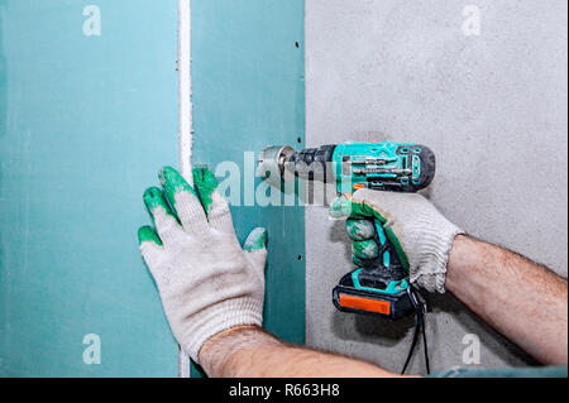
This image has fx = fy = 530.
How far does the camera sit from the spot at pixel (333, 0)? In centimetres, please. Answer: About 72.6 centimetres
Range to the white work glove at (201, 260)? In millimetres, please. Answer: About 589 millimetres
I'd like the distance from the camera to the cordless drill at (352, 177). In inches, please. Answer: About 24.9 inches
